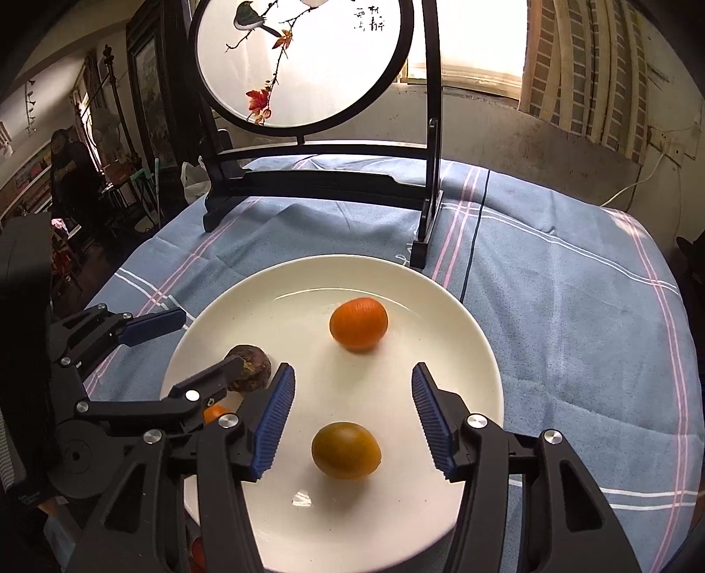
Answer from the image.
**Looking at this photo, what's the depth of the greenish fruit seen at (346,450) in centimeters?**
13.4

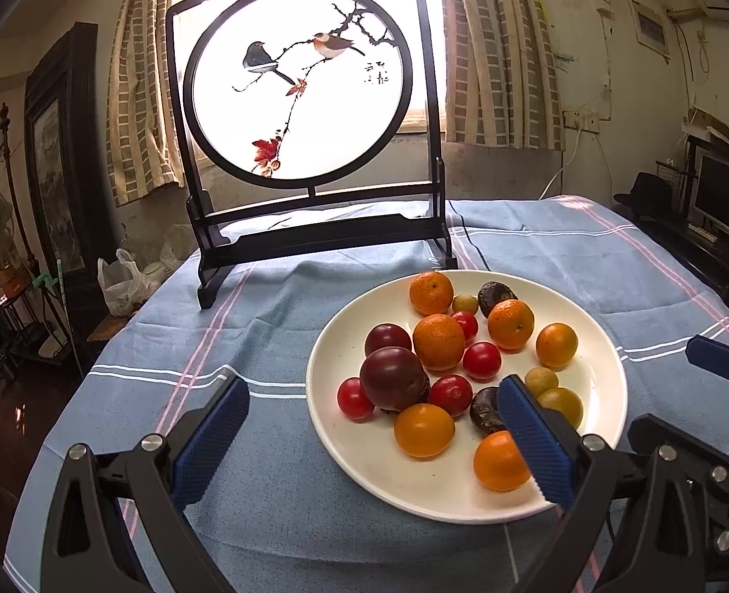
**Looking at this photo, what's the depth of the blue striped tablecloth seen at (257,323) in centimeters?**
31.5

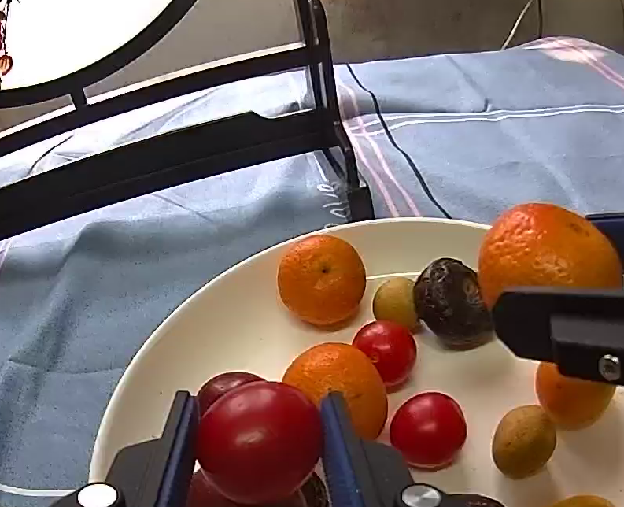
**Looking at this photo, what's the depth of the spot at (552,424) in centimeters?**
16.5

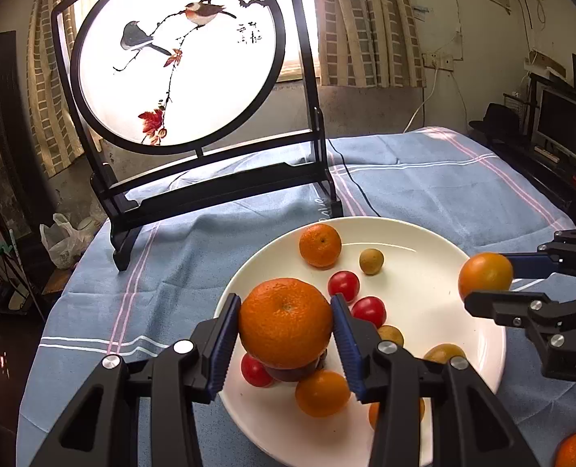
**Looking at this photo, what's the depth of the red tomato seen at (255,371) in centimeters?**
15.9

